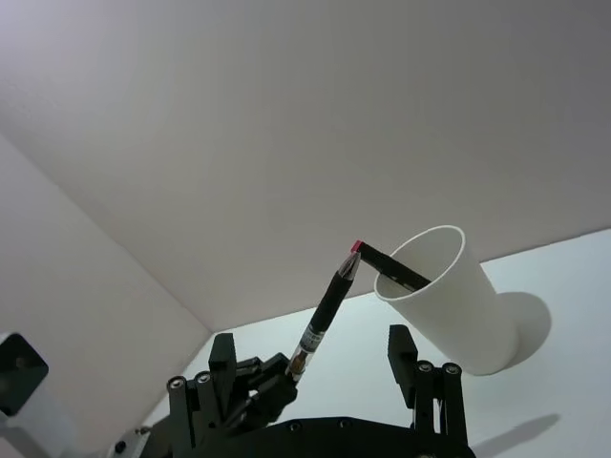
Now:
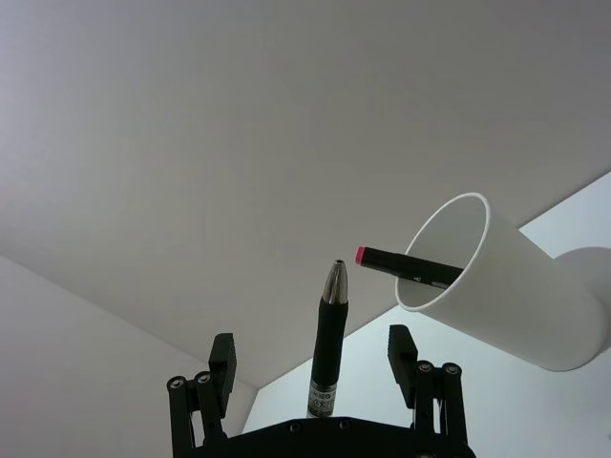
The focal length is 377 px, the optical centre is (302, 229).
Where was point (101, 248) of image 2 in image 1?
[112, 169]
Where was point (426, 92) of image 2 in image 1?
[446, 133]
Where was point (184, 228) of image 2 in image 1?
[199, 175]
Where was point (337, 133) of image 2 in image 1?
[363, 140]
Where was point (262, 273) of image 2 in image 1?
[255, 234]
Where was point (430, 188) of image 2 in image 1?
[422, 208]
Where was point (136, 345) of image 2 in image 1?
[116, 265]
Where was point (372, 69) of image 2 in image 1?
[410, 101]
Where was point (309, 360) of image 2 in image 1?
[270, 320]
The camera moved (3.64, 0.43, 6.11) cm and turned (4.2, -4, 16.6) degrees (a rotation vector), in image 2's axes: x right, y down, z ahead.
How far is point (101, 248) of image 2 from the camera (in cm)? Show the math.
Match in image 1: (112, 169)
Lens distortion: small
Corrected for the turn = (112, 169) rotated by (-4.2, 4, -16.6) degrees = (139, 249)
Shift in x = 139 - 101 = 38 px
Pixels from centre = 139 - 302 = -163 px
Depth = (focal length · move right - pixels from centre · move ahead) / shift = (377 · 3.64 - (-163) · 6.11) / 38 = (1372.28 - (-995.93)) / 38 = 2368.21 / 38 = 62.3 cm
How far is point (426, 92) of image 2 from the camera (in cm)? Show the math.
Match in image 1: (446, 133)
Lens distortion: small
Corrected for the turn = (446, 133) rotated by (-4.2, 4, -16.6) degrees = (443, 119)
Shift in y = 119 - 92 = 27 px
Pixels from centre = 119 - 229 = -110 px
Depth = (focal length · move down - pixels from centre · move ahead) / shift = (377 · 0.43 - (-110) · 6.11) / 27 = (162.11 - (-672.1)) / 27 = 834.21 / 27 = 30.9 cm
